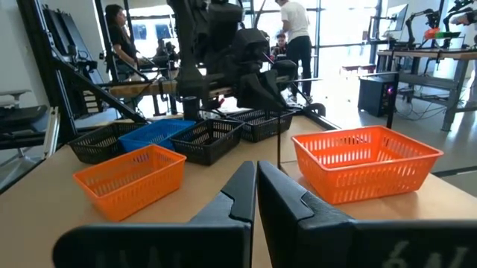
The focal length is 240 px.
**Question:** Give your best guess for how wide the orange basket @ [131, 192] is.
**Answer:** 14.7 centimetres

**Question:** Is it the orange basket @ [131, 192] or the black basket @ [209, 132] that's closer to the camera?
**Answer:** The orange basket

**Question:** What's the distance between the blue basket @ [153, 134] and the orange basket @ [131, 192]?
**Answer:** 26.4 centimetres

